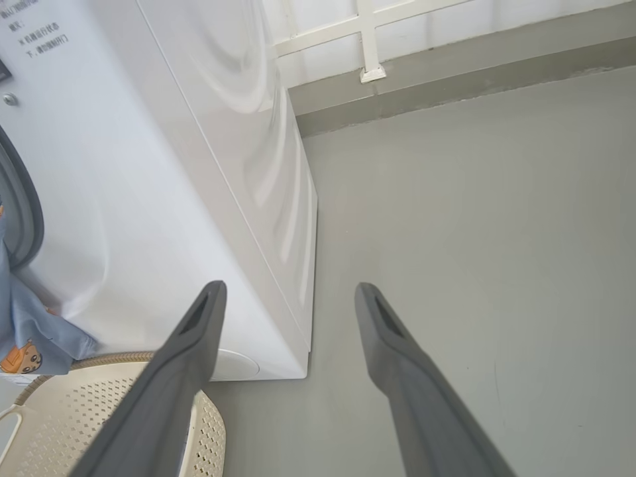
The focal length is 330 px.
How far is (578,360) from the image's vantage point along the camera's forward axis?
400mm

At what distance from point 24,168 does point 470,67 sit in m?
0.95

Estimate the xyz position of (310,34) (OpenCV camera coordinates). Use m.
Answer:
(-0.020, -0.548, 0.877)

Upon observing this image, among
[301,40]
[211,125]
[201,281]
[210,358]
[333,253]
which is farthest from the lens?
[301,40]

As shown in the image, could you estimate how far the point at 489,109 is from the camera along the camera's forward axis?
0.83m

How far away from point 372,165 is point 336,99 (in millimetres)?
260

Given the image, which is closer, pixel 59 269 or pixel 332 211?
pixel 59 269

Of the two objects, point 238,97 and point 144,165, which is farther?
point 238,97

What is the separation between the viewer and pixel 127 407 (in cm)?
5.8

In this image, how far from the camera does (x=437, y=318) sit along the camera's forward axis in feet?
1.57

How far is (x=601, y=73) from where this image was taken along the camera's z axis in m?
0.82

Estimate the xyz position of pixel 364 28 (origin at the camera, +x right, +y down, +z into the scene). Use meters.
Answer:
(0.121, -0.546, 0.861)

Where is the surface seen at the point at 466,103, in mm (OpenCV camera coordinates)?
(376, -342, 873)

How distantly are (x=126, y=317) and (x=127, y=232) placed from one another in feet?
0.47

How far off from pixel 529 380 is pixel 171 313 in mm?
410

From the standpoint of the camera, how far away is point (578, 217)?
0.54 metres

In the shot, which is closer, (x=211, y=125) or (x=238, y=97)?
(x=211, y=125)

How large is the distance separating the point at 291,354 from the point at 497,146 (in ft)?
2.04

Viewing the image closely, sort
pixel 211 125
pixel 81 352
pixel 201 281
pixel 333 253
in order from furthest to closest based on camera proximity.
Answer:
pixel 333 253, pixel 81 352, pixel 201 281, pixel 211 125

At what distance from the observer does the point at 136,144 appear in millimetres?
192

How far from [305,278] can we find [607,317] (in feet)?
1.25

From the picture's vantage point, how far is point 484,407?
38.7cm

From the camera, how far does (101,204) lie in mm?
227
